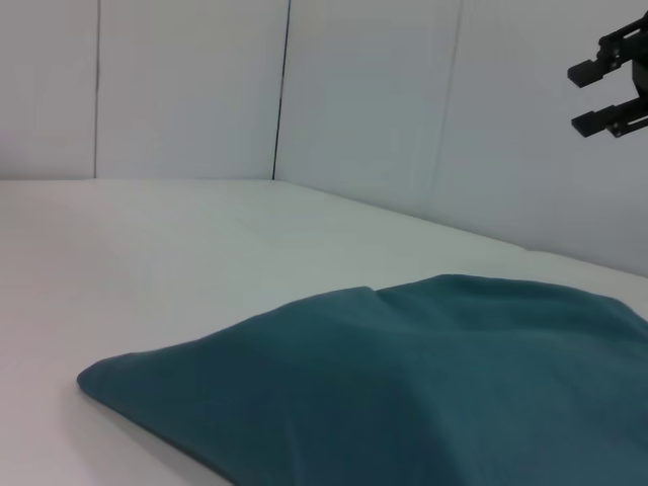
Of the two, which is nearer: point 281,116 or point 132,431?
point 132,431

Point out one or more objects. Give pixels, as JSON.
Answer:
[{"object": "shirt", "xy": [425, 395]}]

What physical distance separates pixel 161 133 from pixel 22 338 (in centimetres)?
72.5

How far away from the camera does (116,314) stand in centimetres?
43.8

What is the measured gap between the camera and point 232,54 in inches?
43.93

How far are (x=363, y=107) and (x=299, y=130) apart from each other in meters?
0.164

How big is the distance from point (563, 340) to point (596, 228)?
576mm

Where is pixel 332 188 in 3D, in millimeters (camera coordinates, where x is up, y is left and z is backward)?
(110, -29, -1157)

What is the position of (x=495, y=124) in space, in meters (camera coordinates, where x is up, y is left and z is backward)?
(0.183, -0.263, -0.917)

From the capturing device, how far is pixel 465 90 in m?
0.947

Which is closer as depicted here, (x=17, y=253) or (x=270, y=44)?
(x=17, y=253)

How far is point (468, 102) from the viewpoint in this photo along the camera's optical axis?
94.5 centimetres

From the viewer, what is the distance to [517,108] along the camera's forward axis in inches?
35.03

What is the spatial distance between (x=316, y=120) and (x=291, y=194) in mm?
171

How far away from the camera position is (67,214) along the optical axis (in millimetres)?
728

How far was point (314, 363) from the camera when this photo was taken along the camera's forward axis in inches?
9.87

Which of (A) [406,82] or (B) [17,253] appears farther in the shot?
(A) [406,82]

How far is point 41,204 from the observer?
76.0cm
